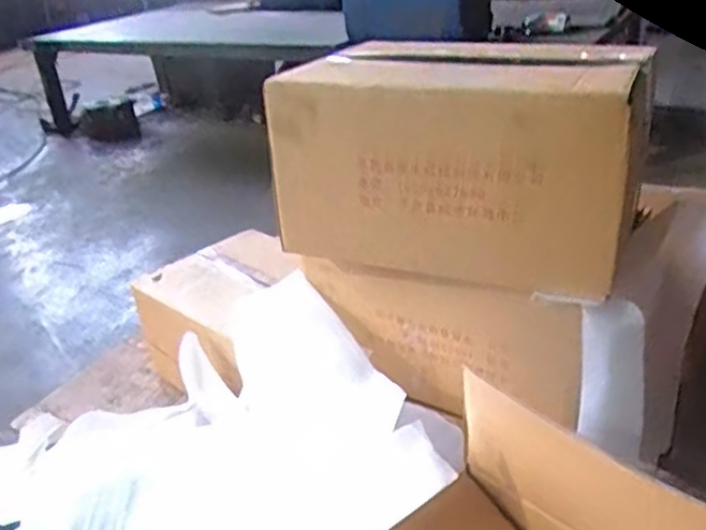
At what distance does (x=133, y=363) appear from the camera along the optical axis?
1.369 metres

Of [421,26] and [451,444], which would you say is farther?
[421,26]

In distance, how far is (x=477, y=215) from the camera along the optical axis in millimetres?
690

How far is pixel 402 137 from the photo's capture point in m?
0.685

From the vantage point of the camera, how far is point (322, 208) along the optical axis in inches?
30.59

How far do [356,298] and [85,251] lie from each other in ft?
4.837

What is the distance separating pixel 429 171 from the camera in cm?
68.8

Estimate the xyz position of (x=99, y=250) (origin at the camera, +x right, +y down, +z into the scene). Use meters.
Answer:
(-0.779, -0.044, 2.087)

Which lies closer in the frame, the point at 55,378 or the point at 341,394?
the point at 341,394

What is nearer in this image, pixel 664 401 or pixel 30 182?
pixel 664 401

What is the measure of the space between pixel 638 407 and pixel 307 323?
40.1 centimetres

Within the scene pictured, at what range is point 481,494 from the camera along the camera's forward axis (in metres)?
0.691

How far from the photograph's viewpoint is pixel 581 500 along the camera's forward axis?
613 mm

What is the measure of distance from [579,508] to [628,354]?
15.9 centimetres

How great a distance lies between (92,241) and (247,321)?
138.7 centimetres

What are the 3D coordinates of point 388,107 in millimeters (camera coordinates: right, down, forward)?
(36, -156, 673)

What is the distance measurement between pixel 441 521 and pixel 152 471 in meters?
0.378

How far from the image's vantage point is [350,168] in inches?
28.92

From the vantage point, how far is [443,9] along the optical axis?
2.175 meters

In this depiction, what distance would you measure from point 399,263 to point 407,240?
3.9cm

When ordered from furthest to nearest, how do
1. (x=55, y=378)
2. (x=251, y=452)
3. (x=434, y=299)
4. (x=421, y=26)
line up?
(x=421, y=26) → (x=55, y=378) → (x=251, y=452) → (x=434, y=299)

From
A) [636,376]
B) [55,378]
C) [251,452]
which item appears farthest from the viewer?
[55,378]

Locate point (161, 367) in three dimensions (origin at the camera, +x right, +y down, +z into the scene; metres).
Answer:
(-0.382, 0.205, 1.357)
